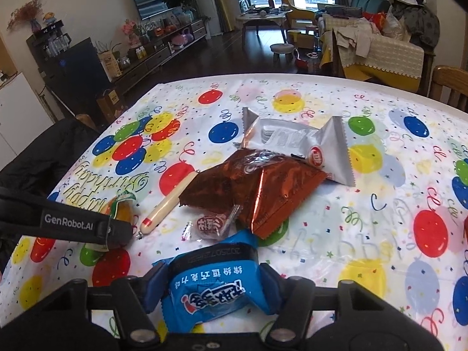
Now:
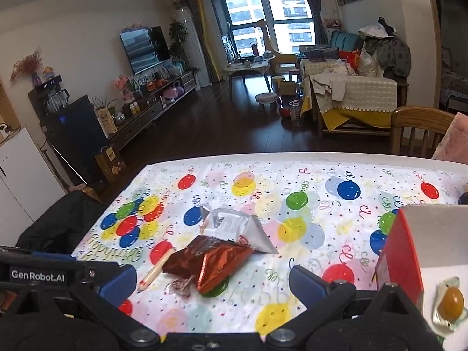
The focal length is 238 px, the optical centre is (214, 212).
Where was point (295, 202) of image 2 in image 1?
[360, 127]
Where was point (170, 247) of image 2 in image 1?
[191, 170]
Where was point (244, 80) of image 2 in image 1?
[257, 31]
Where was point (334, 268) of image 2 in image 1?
[423, 215]
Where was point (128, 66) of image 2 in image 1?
[136, 12]
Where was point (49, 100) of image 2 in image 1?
[49, 44]
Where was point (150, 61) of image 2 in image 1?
[159, 8]
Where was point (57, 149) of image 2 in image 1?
[56, 94]
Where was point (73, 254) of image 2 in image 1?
[55, 190]
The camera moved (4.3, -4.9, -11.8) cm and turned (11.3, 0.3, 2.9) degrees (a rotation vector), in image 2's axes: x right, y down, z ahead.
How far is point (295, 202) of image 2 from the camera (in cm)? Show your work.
Match in image 1: (360, 127)
Lens distortion: too large to triangulate
Estimated depth ~ 37.8 cm
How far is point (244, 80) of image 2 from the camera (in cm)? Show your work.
Match in image 1: (257, 31)
Lens distortion: too large to triangulate
Estimated depth ~ 373.7 cm
